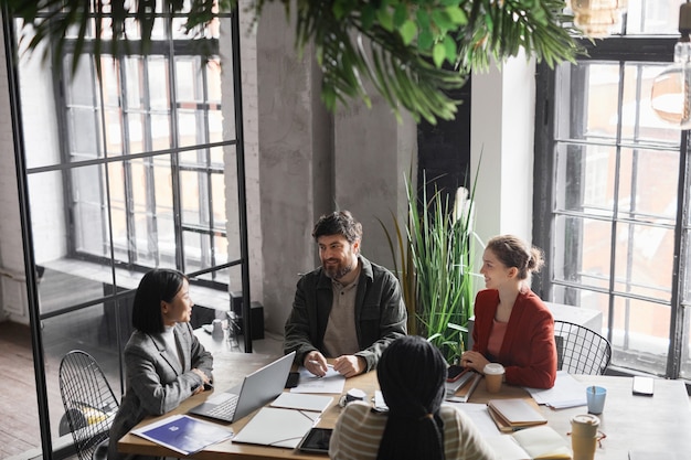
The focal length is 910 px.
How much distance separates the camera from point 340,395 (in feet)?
11.0

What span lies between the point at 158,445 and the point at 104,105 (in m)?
1.92

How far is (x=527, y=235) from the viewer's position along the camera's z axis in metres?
4.94

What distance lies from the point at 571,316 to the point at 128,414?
2.26m

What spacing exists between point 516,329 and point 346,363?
0.66m

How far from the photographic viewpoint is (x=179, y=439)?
9.92 ft

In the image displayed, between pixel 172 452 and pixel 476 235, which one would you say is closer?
pixel 172 452

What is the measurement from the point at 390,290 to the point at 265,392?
83cm

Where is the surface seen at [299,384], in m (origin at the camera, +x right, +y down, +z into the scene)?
(-0.17, 0.58, 3.44)

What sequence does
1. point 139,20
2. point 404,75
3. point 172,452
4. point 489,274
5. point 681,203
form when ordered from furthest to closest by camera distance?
point 681,203 > point 489,274 > point 172,452 > point 139,20 > point 404,75

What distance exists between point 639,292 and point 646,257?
0.19 m

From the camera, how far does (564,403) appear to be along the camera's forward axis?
324 cm

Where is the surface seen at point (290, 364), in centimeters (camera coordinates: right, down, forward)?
(-20, 49, 331)

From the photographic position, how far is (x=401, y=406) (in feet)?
7.75

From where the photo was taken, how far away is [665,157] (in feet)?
14.6

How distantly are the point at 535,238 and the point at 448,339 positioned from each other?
761mm

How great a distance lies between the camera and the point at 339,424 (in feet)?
8.20

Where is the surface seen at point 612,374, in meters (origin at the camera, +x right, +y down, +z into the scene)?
(1.40, 0.76, 4.77)

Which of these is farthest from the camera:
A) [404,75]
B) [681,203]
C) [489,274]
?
[681,203]

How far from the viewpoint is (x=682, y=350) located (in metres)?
4.59

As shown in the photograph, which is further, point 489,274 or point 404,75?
point 489,274

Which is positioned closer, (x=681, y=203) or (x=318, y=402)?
(x=318, y=402)

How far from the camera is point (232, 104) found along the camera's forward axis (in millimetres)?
5176
